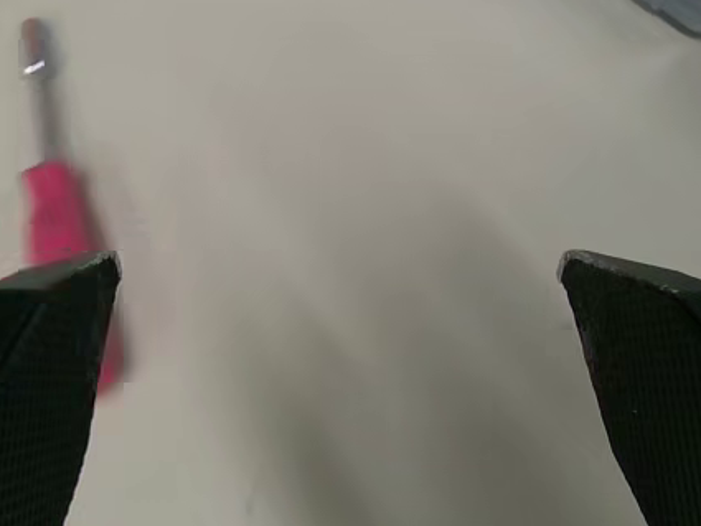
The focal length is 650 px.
Input: Tell me how far into the scene the screwdriver seen at 56,201 sits, measured from the camera. No need to be exact.
Output: 0.21 m.
Input: When you look at this picture and think about how far things are from the camera, which would you say is nearer, the surface at 112,137 or the surface at 211,449?
Output: The surface at 211,449.
Input: Tell me how far into the scene the surface at 686,76 sits, measured from the camera. No need to be exact.
Output: 0.25 m.
